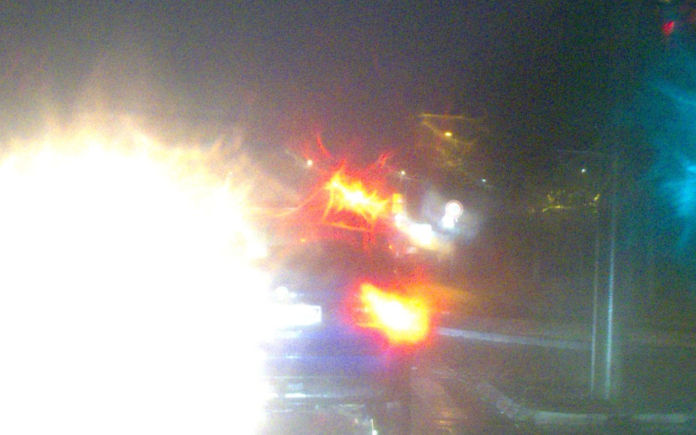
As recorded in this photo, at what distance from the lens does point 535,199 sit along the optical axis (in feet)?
215

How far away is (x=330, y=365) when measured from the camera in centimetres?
1225

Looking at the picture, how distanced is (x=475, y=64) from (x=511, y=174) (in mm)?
3877

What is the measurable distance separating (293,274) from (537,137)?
53.9 meters

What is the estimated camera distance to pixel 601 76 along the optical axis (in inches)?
663

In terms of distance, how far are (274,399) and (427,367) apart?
994mm

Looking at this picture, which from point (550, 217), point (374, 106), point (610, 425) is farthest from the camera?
point (550, 217)

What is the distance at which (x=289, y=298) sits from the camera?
12.3 meters

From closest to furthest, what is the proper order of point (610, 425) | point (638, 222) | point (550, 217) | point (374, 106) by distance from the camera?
point (374, 106)
point (610, 425)
point (638, 222)
point (550, 217)

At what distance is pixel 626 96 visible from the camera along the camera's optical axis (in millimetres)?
16723

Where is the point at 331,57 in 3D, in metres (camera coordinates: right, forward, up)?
(-0.11, 12.35, 1.01)

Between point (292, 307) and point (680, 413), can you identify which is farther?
point (680, 413)

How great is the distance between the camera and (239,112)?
12368 mm

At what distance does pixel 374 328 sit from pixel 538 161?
5380 cm

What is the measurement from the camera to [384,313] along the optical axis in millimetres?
12377

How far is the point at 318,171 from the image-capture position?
40.7 ft

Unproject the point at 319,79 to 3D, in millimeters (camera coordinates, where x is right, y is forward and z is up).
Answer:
(-179, 12367, 871)

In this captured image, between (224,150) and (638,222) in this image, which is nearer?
(224,150)

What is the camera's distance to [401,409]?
12351 mm

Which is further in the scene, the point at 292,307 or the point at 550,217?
the point at 550,217

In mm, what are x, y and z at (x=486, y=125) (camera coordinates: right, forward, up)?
(4666, 65666, 3075)

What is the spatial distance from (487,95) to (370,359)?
53663mm

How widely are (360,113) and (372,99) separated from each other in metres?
0.14
